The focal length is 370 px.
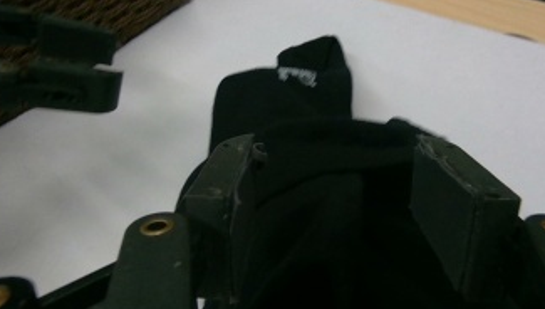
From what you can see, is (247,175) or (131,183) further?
(131,183)

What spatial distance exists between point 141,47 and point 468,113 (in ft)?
0.965

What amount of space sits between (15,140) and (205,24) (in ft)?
0.623

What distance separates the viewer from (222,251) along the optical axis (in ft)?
0.236

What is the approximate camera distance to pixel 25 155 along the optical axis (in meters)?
0.298

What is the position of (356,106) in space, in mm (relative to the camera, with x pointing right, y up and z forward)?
(62, 35, 265)

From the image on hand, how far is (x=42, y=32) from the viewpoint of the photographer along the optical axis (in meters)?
0.217

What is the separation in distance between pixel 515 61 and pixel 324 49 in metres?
0.147

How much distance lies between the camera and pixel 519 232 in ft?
0.218

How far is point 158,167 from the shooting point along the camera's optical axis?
0.267 metres

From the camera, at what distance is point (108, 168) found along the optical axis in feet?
0.901

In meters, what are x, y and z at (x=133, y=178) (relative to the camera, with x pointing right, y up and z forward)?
(-0.097, -0.017, 0.265)

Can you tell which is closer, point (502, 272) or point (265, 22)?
point (502, 272)

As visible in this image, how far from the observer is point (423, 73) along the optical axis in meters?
0.271

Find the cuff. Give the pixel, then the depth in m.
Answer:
(309, 73), 0.277 m

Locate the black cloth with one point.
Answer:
(317, 192)

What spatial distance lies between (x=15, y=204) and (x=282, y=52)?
225 mm

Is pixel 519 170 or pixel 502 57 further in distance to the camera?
pixel 502 57

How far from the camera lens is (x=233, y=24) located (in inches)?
13.90
